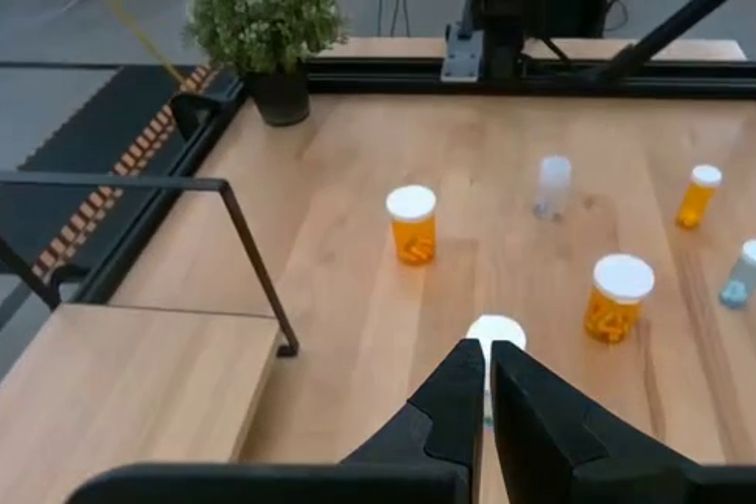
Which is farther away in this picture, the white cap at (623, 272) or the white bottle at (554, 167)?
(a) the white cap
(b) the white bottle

b

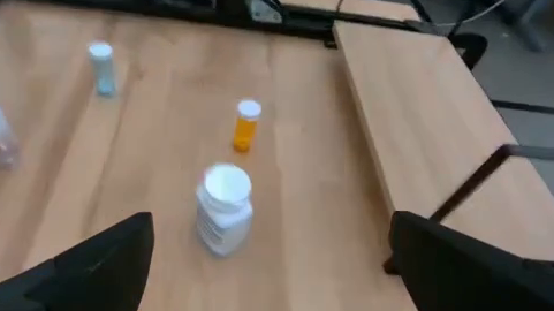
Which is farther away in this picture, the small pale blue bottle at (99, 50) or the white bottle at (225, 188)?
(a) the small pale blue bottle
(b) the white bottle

a

